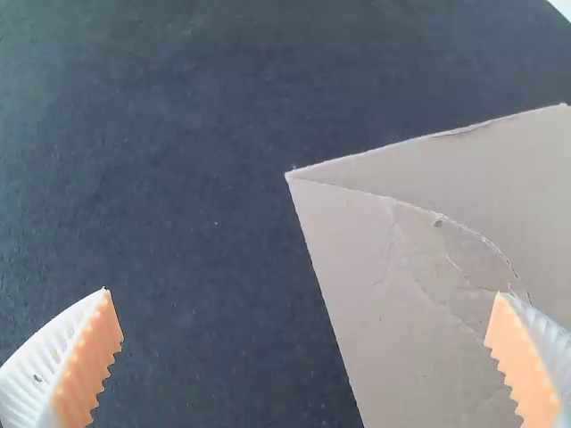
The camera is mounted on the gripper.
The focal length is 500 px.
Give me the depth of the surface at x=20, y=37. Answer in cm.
43.9 cm
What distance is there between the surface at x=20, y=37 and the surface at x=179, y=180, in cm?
31.7 cm
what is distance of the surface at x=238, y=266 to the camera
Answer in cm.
31.9 cm
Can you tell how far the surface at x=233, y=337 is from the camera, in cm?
29.3 cm
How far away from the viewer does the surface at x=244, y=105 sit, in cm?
39.8 cm
